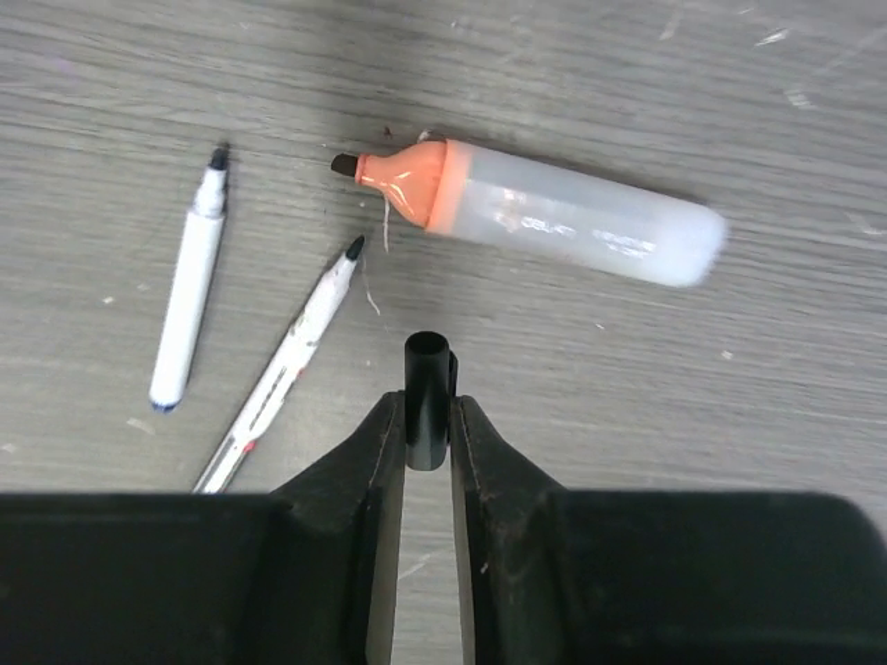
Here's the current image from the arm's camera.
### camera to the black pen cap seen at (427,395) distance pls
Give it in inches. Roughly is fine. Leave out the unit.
5

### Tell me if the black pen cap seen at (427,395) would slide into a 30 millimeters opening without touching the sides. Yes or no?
yes

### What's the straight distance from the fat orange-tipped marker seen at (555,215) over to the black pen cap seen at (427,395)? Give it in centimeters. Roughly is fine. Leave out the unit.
6

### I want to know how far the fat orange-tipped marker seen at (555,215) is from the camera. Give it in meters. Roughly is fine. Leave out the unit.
0.14

